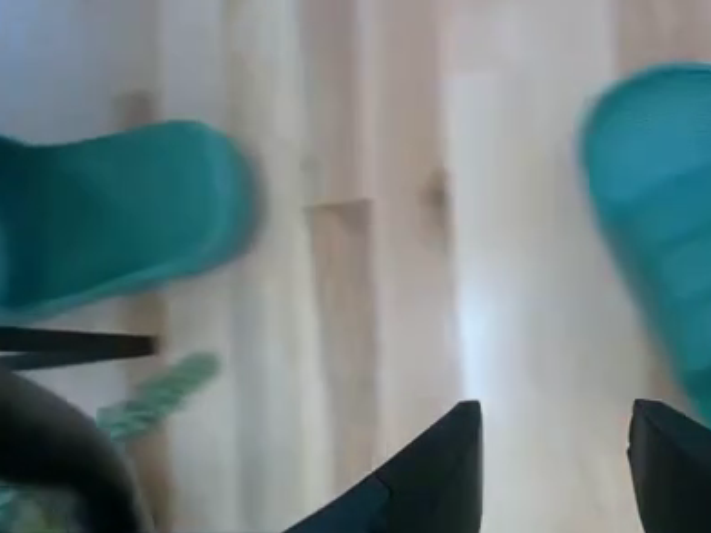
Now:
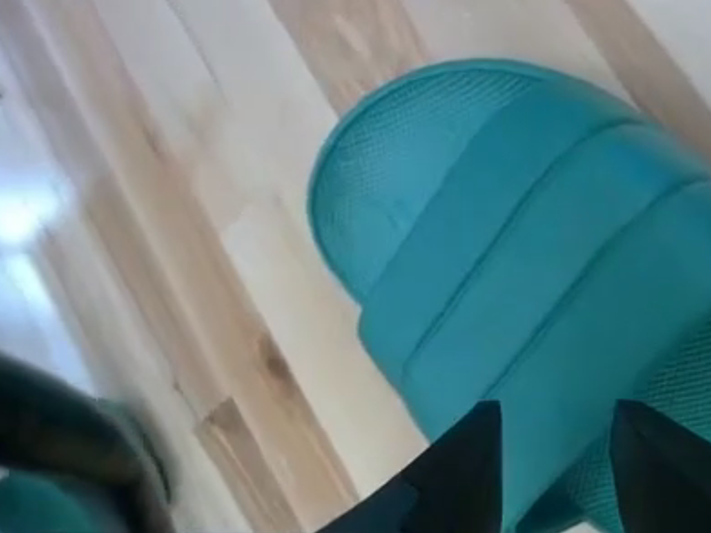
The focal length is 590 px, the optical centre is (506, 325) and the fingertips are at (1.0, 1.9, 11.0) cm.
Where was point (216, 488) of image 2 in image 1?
[298, 268]
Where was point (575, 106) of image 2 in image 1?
out of view
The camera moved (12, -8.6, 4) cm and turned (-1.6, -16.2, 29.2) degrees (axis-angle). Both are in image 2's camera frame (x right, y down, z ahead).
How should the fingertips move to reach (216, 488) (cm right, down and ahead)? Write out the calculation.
Match in image 1: (298, 268)
Lens distortion: small
With the camera's turn undone = (298, 268) rotated by (1.6, 16.2, -29.2) degrees = (461, 318)
Disparity in x = 461 - 216 = 245 px
Pixels from centre = 461 - 506 = -45 px
Depth = (focal length * move right - pixels from centre * move ahead) / disparity = (590 * 12 - (-45) * 4) / 245 = (7080 - (-180)) / 245 = 7260 / 245 = 29.6 cm
Right of the camera ≈ -14.7 cm
Down from the camera ≈ 8.3 cm
Offset = (right, down, depth) - fingertips = (-14.7, 8.3, 29.6) - (1.0, 1.9, 11.0) = (-15.7, 6.4, 18.6) cm
Between the fingers? no
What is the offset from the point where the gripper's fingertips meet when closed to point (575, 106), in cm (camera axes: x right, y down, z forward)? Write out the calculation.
Match in image 1: out of view, so can't triangulate
Estimated depth ≈ 13.7 cm
Right of the camera = (x - centre x) * depth / focal length = (575 - 506) * 13.7 / 590 = 1.6 cm
Down from the camera = (y - centre y) * depth / focal length = (106 - 325) * 13.7 / 590 = -5.1 cm
Offset = (right, down, depth) - fingertips = (1.6, -5.1, 13.7) - (1.0, 1.9, 11.0) = (0.6, -7.0, 2.7) cm
Between the fingers? no
